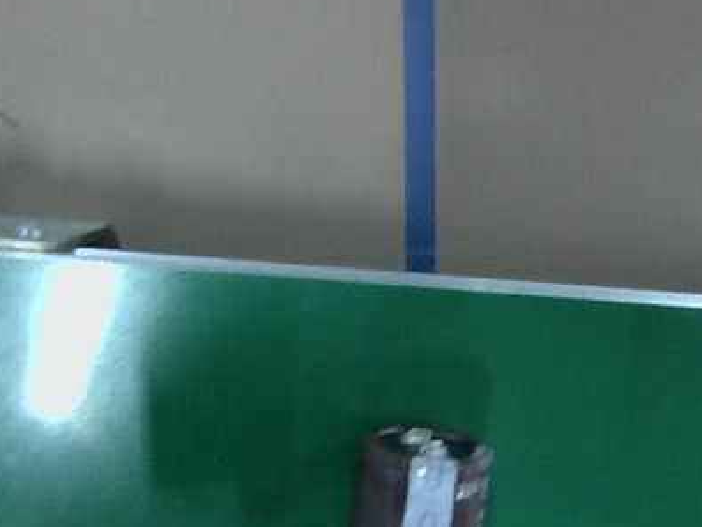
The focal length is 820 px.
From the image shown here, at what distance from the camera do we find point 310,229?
26.0 cm

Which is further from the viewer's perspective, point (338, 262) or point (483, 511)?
point (338, 262)

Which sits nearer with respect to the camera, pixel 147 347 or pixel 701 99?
pixel 147 347

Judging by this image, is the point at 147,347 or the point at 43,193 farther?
the point at 43,193

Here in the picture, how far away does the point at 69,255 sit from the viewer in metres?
0.192

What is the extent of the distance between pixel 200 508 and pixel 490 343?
0.081 m

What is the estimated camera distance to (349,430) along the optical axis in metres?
0.196

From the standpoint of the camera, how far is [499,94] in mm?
263

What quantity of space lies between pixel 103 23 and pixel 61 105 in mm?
27

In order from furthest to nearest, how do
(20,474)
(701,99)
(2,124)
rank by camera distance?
1. (701,99)
2. (2,124)
3. (20,474)

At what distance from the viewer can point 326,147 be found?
258mm

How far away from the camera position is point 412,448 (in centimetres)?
18.7

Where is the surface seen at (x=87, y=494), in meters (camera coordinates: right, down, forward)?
(-0.062, 0.054, 0.191)

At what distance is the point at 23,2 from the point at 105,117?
39 millimetres

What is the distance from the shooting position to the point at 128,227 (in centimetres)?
25.4

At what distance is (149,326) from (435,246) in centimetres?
10.7

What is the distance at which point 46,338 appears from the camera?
18.7cm

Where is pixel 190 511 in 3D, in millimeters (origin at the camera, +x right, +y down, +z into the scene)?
(-39, 60, 194)

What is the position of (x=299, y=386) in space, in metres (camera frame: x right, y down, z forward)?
(-0.012, 0.029, 0.194)

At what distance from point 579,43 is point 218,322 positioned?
0.500ft

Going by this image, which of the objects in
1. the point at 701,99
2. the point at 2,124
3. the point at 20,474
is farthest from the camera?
the point at 701,99

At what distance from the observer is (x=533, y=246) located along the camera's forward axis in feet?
0.879

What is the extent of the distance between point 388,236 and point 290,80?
5.7cm
